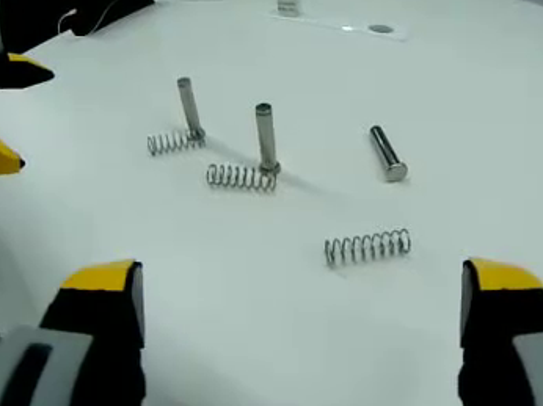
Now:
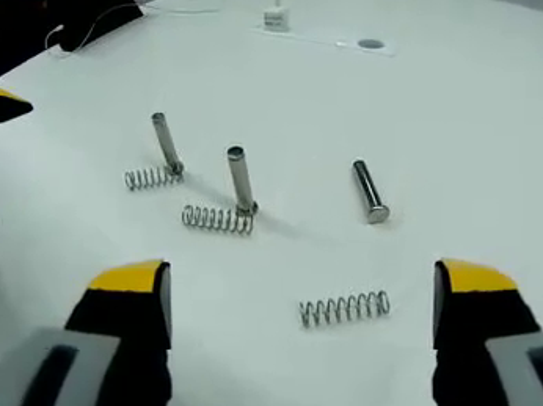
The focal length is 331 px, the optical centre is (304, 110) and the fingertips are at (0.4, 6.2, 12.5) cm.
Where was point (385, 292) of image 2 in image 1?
[406, 230]
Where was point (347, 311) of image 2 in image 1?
[371, 248]
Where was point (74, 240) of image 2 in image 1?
[93, 203]
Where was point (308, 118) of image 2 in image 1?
[325, 90]
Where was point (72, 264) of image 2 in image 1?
[91, 226]
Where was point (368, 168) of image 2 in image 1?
[385, 132]
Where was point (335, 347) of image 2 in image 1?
[360, 286]
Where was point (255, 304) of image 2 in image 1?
[279, 253]
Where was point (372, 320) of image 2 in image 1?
[395, 258]
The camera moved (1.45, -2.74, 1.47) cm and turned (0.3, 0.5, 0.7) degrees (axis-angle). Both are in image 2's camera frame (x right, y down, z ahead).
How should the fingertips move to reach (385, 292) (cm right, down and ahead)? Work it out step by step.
Match in image 1: (406, 230)
Lens distortion: too large to triangulate
Estimated depth ≈ 17.7 cm
Right of the camera ≈ 5.0 cm
Down from the camera ≈ 11.2 cm
Offset = (right, down, depth) - fingertips = (5.0, 11.2, 17.7) - (0.4, 6.2, 12.5) = (4.6, 5.0, 5.2) cm
Between the fingers? no
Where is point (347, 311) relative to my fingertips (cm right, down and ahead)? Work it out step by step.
Match in image 1: (371, 248)
Lens distortion: too large to triangulate
Estimated depth ≈ 16.7 cm
Right of the camera ≈ 2.6 cm
Down from the camera ≈ 11.8 cm
Offset = (right, down, depth) - fingertips = (2.6, 11.8, 16.7) - (0.4, 6.2, 12.5) = (2.2, 5.6, 4.2) cm
Between the fingers? no
